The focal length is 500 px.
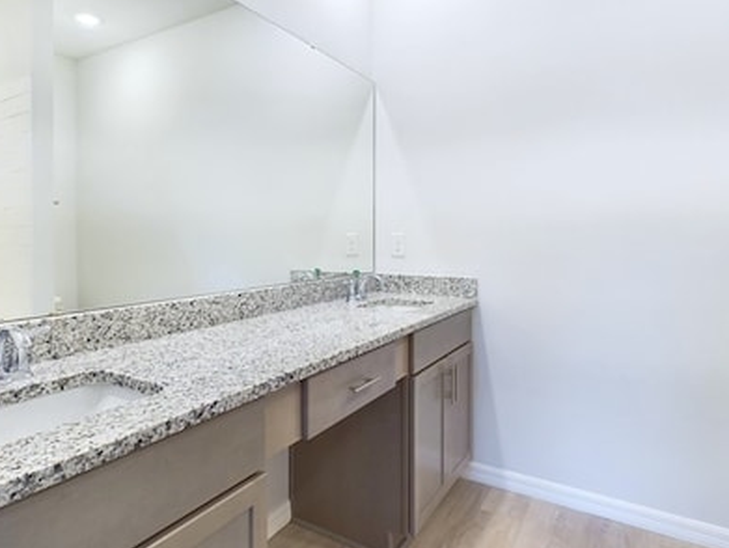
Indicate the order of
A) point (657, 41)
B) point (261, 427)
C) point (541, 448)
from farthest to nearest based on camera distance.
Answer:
point (541, 448) → point (657, 41) → point (261, 427)

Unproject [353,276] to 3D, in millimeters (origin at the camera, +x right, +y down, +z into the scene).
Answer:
(-74, -2, 2484)

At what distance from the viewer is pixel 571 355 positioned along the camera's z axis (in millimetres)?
2324

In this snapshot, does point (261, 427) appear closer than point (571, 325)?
Yes

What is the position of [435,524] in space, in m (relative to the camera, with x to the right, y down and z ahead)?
(0.26, 0.98, 2.19)

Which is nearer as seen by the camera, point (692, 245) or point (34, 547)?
point (34, 547)

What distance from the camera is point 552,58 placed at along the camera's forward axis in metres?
2.22

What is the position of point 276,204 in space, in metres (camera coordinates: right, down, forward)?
(-0.40, -0.32, 2.16)

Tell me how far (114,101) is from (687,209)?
6.86ft

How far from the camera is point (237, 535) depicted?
104cm

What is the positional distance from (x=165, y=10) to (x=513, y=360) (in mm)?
2031

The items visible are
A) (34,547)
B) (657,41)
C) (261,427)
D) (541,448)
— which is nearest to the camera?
(34,547)

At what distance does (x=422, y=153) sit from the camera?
2.52 m

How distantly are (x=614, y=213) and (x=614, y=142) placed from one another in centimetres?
29

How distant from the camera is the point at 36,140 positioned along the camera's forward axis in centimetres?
115

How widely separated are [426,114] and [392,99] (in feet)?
0.68

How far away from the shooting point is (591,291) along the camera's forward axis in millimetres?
2254

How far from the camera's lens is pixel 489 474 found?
2.53 metres

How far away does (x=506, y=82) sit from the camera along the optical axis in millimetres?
2308

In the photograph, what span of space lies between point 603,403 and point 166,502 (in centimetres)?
193

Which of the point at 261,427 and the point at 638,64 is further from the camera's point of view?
the point at 638,64

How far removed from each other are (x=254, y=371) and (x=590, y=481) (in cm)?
179

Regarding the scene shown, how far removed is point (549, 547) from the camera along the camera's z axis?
6.85 feet
